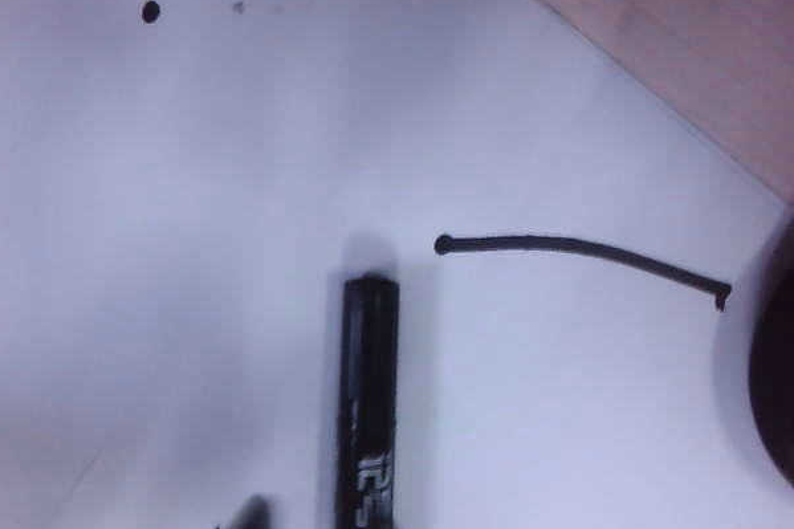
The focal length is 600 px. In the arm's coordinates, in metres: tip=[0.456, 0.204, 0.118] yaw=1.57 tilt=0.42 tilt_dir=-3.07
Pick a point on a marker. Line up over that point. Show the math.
Marker: at (367, 428)
Where the gripper would land: (354, 380)
Offset right in the image ≈ 0.004 m
Offset up in the image ≈ -0.013 m
Image right, in the arm's axes = (cos(yaw), sin(yaw)) = (cos(1.57), sin(1.57)) = (0.001, 1.000)
Image up, in the arm's axes = (-sin(yaw), cos(yaw)) = (-1.000, 0.001)
Move = offset right * image right + offset up * image up = 0.004 * (0.001, 1.000) + (-0.013) * (-1.000, 0.001) = (0.013, 0.004) m
New position = tip + move = (0.456, 0.204) + (0.013, 0.004) = (0.469, 0.208) m
Length of the move = sqrt(0.013^2 + 0.004^2) = 0.014 m
Lined up already (within 0.02 m)? 0.014 < 0.02, so yes
